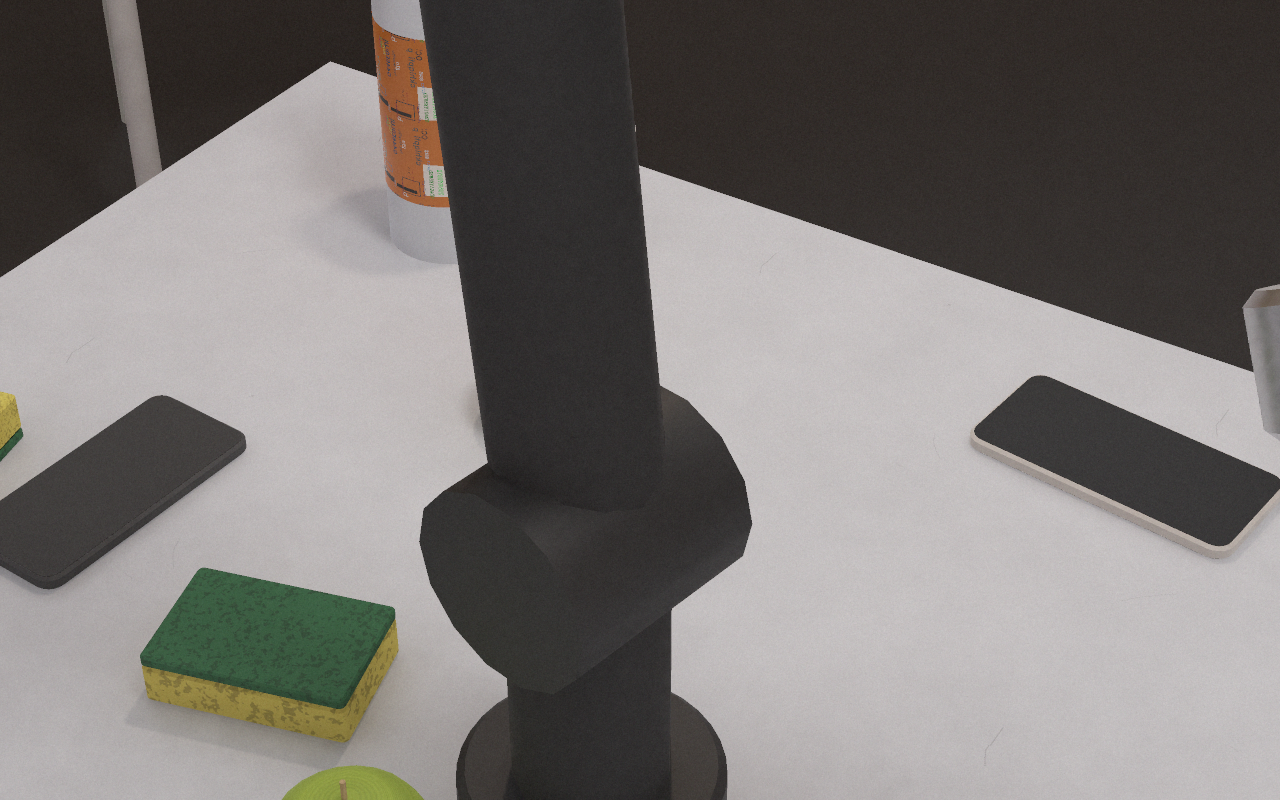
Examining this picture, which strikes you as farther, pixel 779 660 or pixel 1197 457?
pixel 1197 457

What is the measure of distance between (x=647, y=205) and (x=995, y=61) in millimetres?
1498

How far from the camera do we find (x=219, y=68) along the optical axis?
9.144 feet

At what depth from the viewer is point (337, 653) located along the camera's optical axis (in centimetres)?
104.0

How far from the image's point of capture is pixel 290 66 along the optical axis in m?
2.791

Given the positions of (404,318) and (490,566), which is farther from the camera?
(404,318)

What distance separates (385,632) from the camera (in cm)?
105.6

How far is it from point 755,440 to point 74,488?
0.358 m

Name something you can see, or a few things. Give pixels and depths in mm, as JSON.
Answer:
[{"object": "phone", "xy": [110, 489], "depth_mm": 1166}]

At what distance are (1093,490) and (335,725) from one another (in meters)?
0.410

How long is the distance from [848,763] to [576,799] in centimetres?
14.6

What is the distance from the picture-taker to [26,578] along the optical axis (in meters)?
1.119

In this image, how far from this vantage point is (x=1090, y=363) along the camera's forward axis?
4.147ft

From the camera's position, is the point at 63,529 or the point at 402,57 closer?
the point at 63,529

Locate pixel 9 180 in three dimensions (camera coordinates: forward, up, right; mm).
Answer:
(2582, 251, -722)

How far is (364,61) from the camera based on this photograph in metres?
2.800

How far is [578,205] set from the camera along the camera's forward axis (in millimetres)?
780

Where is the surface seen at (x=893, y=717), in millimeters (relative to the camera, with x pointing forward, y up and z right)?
(1046, -147, 118)
